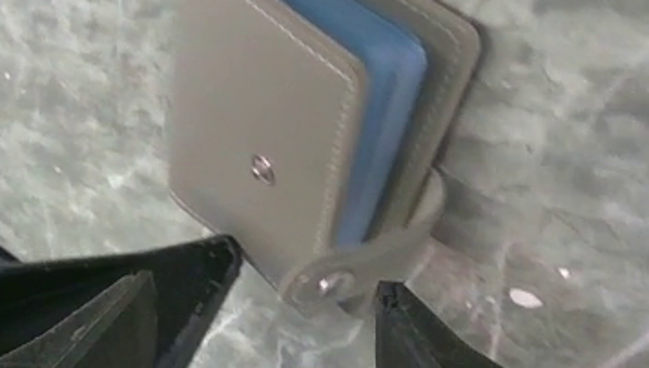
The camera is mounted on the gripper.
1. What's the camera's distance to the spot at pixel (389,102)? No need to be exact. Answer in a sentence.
The spot at pixel (389,102) sits 18 cm from the camera.
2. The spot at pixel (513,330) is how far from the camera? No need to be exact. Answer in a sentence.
The spot at pixel (513,330) sits 21 cm from the camera.
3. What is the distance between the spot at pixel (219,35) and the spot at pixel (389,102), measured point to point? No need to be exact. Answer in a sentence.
The real-world distance between the spot at pixel (219,35) and the spot at pixel (389,102) is approximately 5 cm.
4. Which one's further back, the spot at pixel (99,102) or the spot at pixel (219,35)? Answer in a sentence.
Of the spot at pixel (99,102) and the spot at pixel (219,35), the more remote from the camera is the spot at pixel (99,102).
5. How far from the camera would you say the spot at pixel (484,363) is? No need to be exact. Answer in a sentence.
Looking through the camera, the spot at pixel (484,363) is about 10 cm away.
